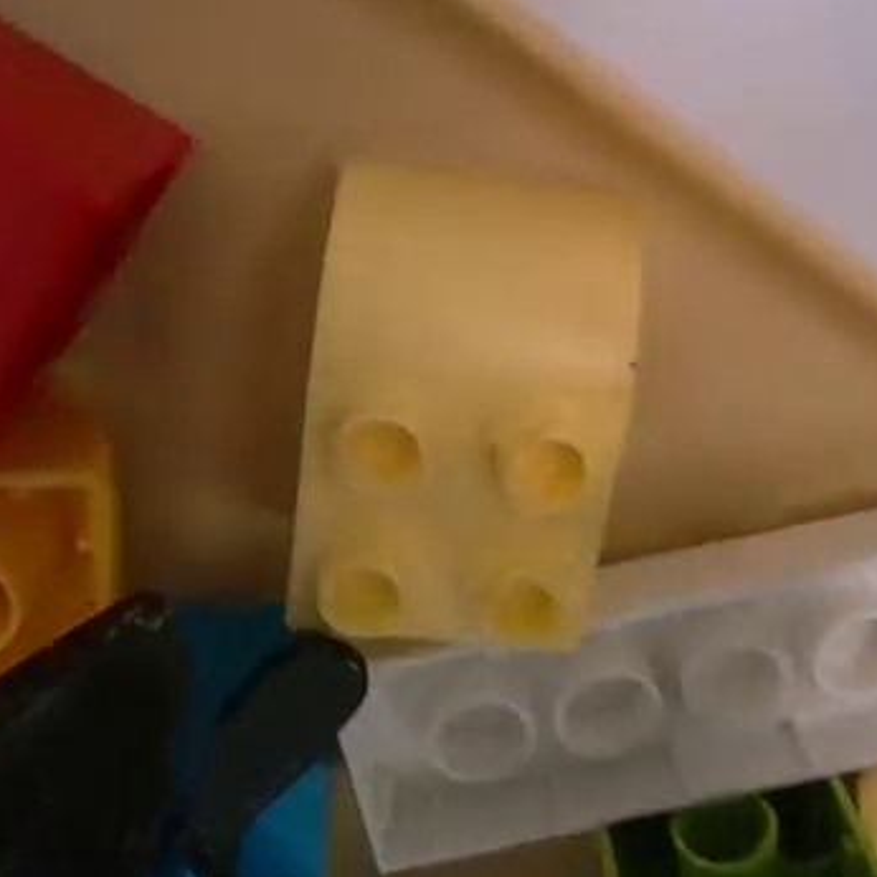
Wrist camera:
Quick sanity check: is the curved yellow block at <467, 411> closer than 6 cm to the end effector tips?
[A] Yes
[B] No
A
